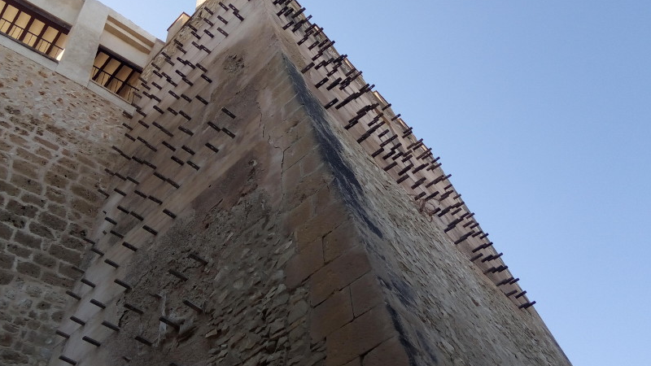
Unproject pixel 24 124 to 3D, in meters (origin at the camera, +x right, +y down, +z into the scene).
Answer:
(-3.50, -0.69, 7.06)

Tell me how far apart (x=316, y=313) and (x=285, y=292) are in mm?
340

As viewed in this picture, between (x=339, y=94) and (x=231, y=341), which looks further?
(x=339, y=94)

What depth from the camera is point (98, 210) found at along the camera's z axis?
7.11 meters

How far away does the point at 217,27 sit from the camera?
7.47m

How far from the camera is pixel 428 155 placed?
8.33 m

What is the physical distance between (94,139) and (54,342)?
2898 mm

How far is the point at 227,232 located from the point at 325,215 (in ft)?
3.27

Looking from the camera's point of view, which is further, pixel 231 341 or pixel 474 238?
pixel 474 238

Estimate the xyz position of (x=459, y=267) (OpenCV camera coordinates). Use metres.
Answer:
(1.40, 0.88, 6.57)

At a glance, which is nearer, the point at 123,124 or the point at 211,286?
the point at 211,286

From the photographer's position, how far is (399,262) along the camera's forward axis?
4.11 m

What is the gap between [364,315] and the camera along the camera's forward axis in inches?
124

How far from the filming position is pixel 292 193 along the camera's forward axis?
4139 millimetres

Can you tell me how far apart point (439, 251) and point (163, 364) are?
3.04 meters

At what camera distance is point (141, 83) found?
9341mm

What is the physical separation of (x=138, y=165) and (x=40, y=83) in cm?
191

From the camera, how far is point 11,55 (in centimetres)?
768

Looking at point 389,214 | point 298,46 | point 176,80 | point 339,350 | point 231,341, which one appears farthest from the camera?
point 176,80

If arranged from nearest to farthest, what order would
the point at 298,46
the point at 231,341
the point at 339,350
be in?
the point at 339,350 < the point at 231,341 < the point at 298,46

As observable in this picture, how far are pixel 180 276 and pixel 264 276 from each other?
953 millimetres

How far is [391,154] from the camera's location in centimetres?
651

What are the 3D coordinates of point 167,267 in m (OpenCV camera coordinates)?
(-1.26, 0.68, 4.92)
